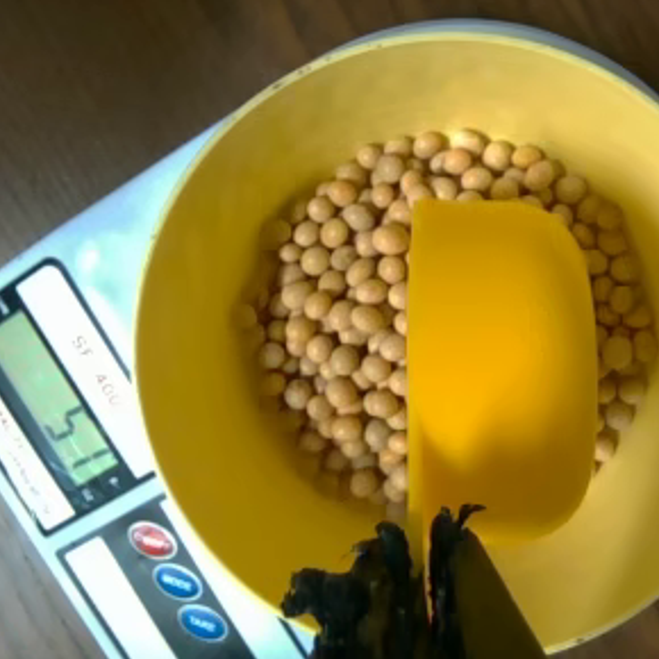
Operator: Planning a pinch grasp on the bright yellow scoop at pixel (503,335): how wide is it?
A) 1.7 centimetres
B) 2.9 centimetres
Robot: B)
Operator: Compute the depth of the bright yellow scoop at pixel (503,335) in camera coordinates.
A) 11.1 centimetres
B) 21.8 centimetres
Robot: A)
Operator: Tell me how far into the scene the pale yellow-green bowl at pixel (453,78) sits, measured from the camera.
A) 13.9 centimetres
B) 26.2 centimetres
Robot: A)
